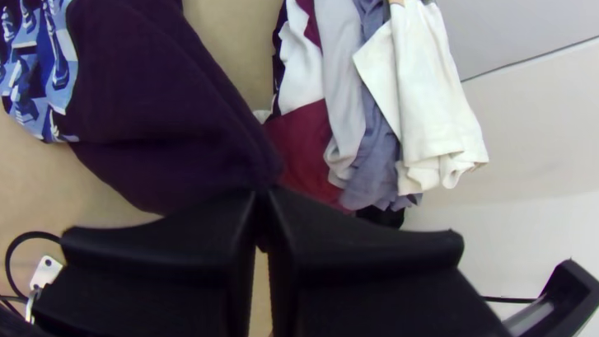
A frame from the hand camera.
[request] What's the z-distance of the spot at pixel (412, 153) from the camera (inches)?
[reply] approximately 9.4 inches
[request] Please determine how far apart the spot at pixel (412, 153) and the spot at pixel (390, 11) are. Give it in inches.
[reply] approximately 5.9 inches
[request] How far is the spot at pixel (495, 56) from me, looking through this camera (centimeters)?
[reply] approximately 57.2 centimeters
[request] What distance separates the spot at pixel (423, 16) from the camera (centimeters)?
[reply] approximately 26.2 centimeters
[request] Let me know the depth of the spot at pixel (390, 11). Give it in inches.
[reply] approximately 9.9 inches
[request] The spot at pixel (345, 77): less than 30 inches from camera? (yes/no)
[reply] yes
